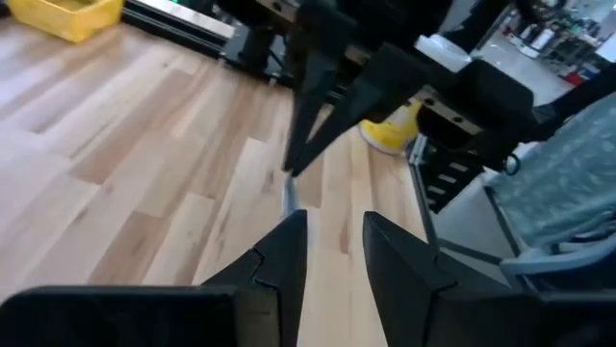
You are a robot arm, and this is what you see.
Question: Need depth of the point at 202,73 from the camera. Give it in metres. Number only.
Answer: 0.582

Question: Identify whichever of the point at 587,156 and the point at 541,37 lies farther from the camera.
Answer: point at 541,37

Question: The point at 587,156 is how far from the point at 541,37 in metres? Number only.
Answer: 2.637

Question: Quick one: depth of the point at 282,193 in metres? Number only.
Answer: 0.447

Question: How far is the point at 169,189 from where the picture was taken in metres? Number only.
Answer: 0.381

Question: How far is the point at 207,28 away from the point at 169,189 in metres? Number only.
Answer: 0.473

